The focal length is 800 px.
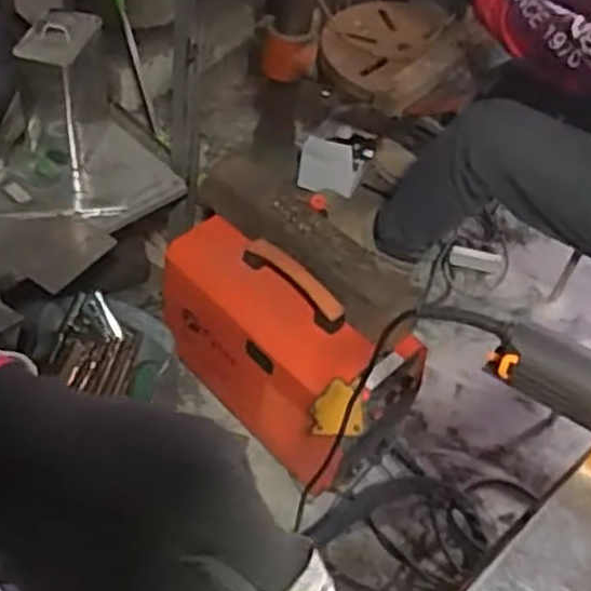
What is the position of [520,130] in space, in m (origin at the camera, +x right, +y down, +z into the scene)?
(0.372, -0.285, 1.390)

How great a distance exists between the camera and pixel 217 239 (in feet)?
4.774

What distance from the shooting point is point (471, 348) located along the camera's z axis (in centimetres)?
180.2

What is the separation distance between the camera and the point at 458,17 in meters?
1.644

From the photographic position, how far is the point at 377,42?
1548mm

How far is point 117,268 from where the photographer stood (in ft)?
5.673

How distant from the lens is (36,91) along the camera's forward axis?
4.539 ft

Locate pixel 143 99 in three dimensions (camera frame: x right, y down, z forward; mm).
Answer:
(-416, -531, 2076)

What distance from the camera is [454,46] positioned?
1.521 m

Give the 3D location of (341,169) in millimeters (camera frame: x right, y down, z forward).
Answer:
(98, -296, 1842)

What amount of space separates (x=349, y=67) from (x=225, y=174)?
0.340 m

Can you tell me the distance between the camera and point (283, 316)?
4.535 feet

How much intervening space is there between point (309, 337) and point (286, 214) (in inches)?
8.48

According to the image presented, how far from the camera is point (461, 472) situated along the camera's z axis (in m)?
1.680
